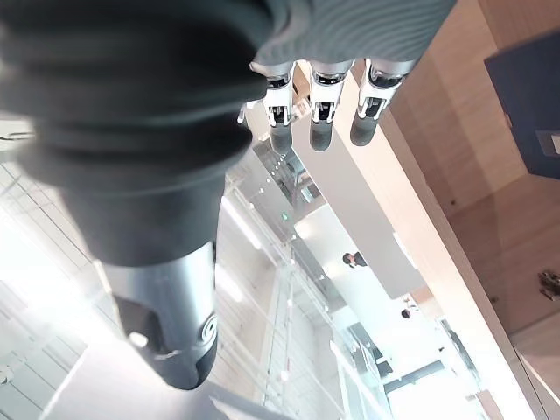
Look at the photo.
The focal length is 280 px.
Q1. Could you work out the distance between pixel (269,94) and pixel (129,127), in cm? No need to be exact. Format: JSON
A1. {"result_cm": 11}

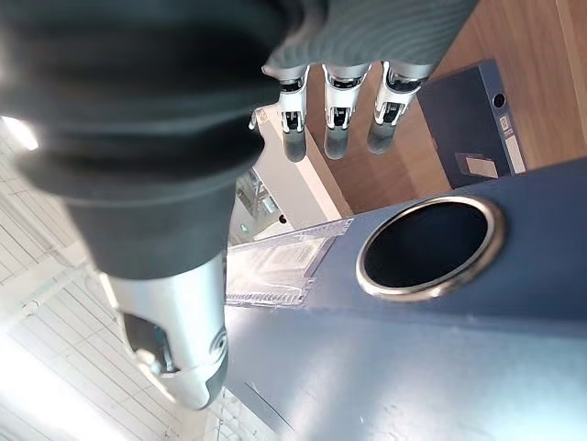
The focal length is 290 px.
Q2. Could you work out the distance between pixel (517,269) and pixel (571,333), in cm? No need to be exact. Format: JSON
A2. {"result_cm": 2}

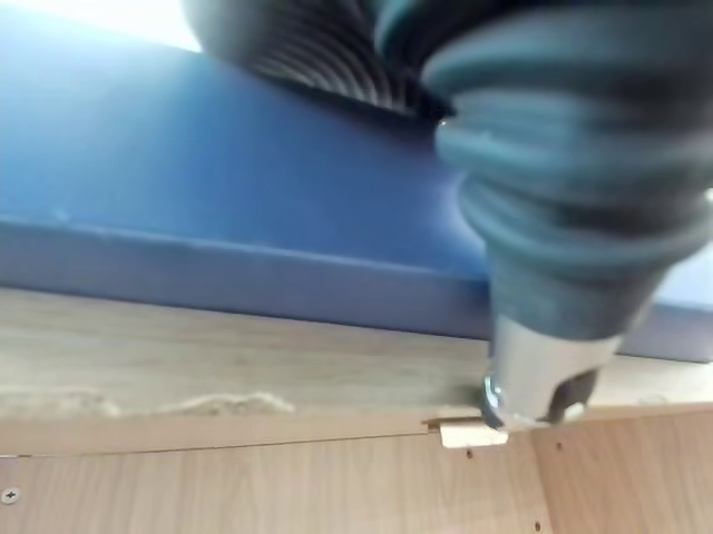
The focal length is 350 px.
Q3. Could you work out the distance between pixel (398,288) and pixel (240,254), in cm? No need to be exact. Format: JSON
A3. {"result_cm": 4}

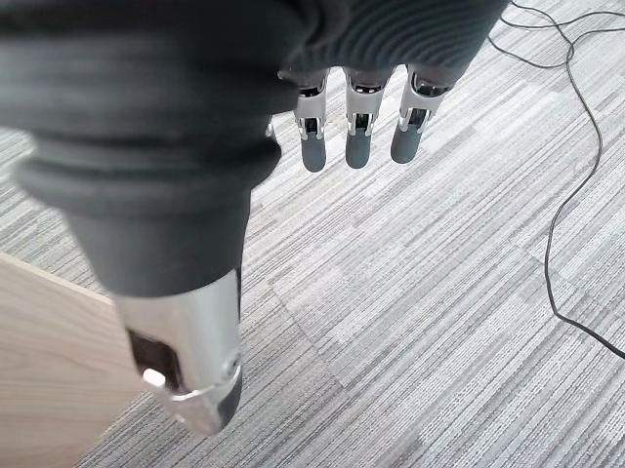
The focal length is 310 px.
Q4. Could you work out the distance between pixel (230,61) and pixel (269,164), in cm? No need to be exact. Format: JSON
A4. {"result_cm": 2}

